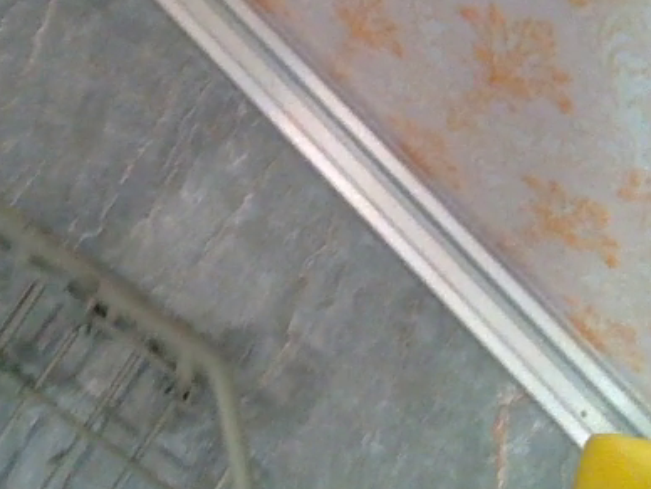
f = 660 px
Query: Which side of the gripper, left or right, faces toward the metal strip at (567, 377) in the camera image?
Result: right
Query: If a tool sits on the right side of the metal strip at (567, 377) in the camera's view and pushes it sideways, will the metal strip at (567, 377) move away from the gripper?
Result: no
